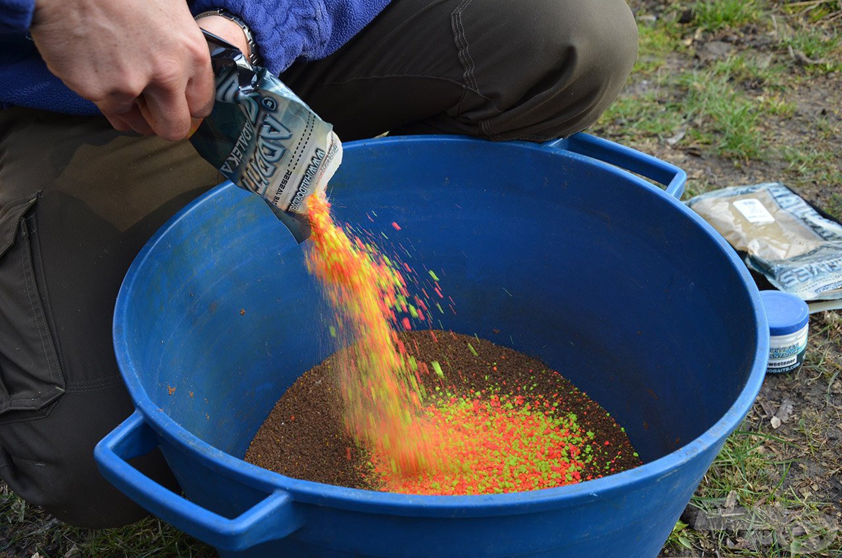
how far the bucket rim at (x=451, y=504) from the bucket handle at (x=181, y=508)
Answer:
17.4 cm
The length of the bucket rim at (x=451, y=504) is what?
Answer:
40.3 cm
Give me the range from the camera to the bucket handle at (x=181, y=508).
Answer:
74.6 cm
